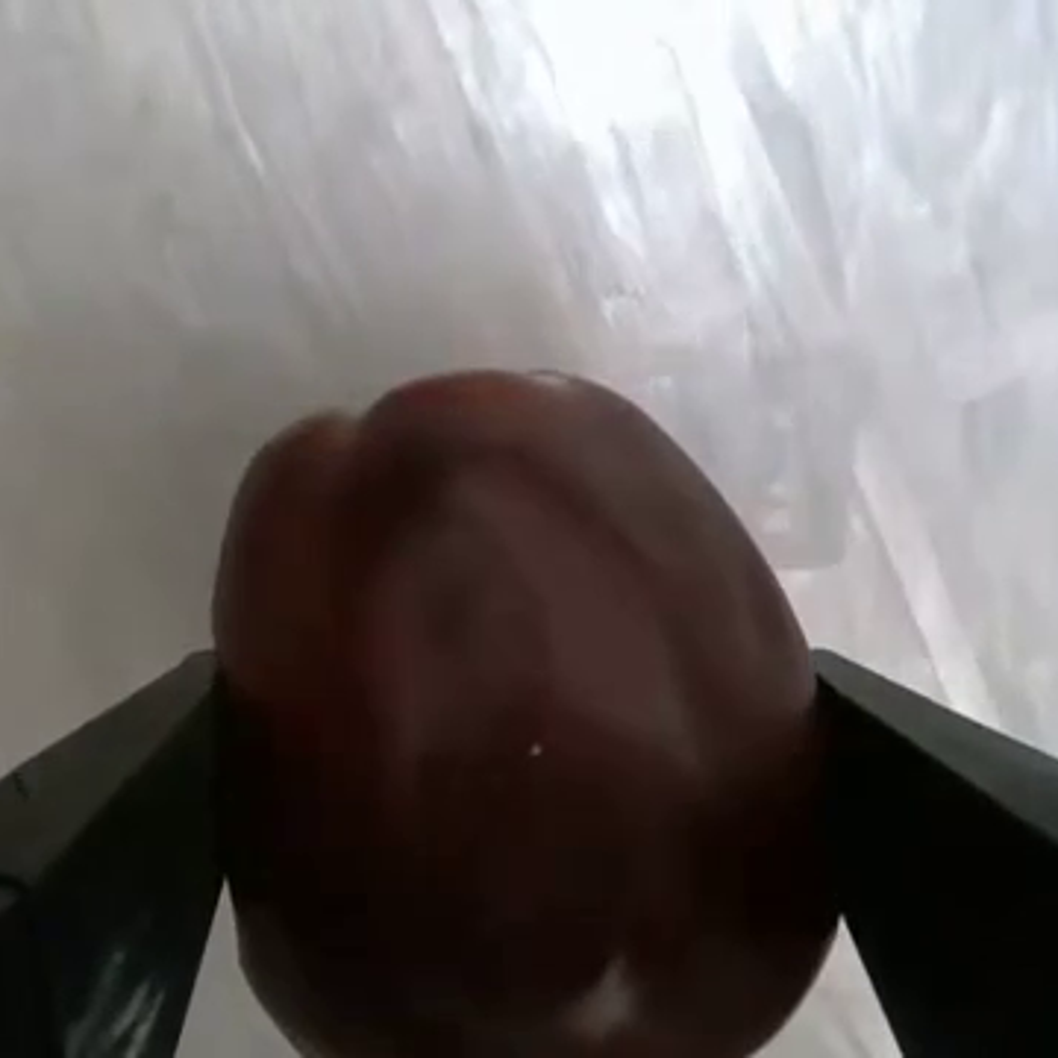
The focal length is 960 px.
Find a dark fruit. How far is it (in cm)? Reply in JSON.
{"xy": [527, 871], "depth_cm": 8.1}
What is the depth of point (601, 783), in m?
0.082
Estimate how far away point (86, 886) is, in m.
0.069
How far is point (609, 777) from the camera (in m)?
0.082
